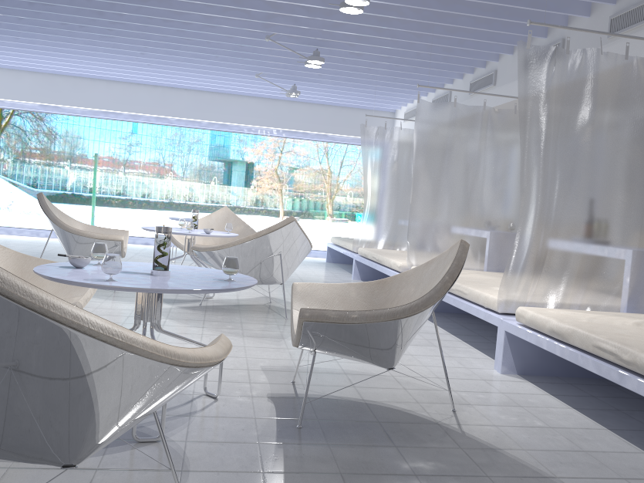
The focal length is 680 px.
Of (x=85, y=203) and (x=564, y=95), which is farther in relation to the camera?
(x=85, y=203)

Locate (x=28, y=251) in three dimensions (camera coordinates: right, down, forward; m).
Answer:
(-3.53, 0.11, 8.33)

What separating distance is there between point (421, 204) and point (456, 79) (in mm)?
2734

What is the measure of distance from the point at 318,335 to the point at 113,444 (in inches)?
31.5

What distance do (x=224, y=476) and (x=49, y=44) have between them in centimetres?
743

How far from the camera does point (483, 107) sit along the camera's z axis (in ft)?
19.8

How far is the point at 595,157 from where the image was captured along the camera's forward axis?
12.6ft

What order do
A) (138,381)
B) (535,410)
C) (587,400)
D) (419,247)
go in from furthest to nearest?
(419,247)
(587,400)
(535,410)
(138,381)

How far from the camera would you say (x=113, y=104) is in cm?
1040

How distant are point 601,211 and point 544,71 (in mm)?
873

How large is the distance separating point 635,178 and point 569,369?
1161mm

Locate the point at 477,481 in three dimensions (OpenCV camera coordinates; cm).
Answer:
(51, 78, 222)

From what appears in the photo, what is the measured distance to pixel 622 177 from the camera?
154 inches

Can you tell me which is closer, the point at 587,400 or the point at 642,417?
the point at 642,417

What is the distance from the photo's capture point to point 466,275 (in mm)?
5423

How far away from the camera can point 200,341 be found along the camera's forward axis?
4.03 metres

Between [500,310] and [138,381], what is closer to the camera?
[138,381]

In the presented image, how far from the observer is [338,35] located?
21.7 ft

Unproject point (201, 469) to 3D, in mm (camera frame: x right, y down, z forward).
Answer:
(-375, 711, 2156)

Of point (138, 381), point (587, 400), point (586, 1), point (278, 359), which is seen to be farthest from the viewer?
point (586, 1)

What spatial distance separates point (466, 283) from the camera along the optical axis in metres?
4.73

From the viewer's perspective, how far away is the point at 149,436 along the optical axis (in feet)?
7.90

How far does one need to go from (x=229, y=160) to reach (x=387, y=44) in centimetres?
624
